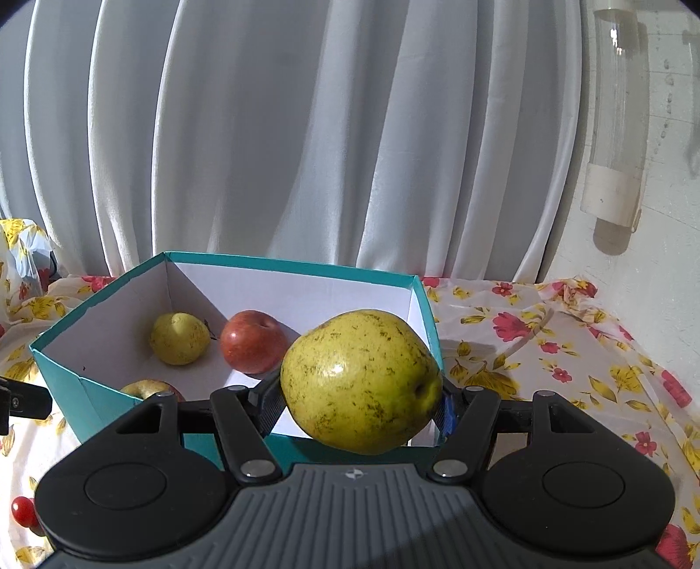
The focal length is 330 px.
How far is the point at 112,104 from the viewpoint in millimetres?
317

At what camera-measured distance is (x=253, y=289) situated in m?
0.336

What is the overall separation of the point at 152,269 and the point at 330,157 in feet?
0.959

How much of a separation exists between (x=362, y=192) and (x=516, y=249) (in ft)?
1.059

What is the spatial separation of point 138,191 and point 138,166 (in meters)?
0.040

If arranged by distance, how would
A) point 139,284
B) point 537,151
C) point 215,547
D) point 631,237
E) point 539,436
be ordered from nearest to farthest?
point 215,547, point 539,436, point 139,284, point 631,237, point 537,151

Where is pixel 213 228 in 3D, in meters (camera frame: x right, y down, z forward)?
(-0.218, -0.102, 0.465)

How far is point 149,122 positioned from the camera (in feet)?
1.213

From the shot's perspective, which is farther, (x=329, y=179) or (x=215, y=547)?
(x=329, y=179)

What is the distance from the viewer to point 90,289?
16.25 inches

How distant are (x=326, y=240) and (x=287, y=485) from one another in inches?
19.10

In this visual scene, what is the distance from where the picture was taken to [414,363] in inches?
3.87

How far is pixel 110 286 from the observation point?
245 millimetres

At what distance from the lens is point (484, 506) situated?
45mm

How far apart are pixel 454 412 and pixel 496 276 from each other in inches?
22.62

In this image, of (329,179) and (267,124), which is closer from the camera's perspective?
(267,124)

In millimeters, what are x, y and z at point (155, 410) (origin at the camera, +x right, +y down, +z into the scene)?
(-55, 32, 75)

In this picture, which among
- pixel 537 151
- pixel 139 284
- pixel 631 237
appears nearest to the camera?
pixel 139 284

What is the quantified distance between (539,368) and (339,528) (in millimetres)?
406

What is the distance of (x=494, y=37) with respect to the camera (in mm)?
361

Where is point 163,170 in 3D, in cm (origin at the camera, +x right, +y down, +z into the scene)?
(-27.6, -18.0, 38.8)

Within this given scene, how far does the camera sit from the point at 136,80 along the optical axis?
32.1cm

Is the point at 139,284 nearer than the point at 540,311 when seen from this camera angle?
Yes
